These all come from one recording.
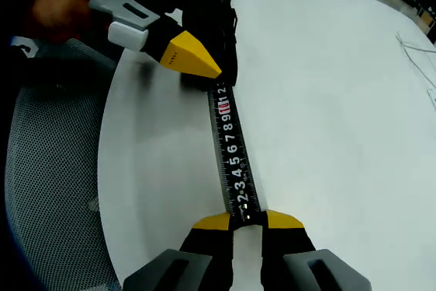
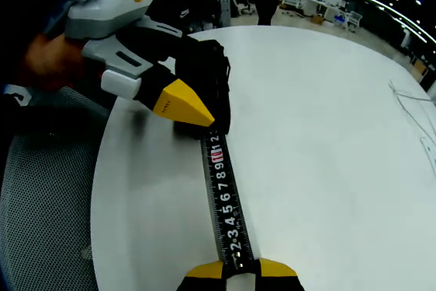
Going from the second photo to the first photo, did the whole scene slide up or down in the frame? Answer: up
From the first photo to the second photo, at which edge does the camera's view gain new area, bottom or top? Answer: top
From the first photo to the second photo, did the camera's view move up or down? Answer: up
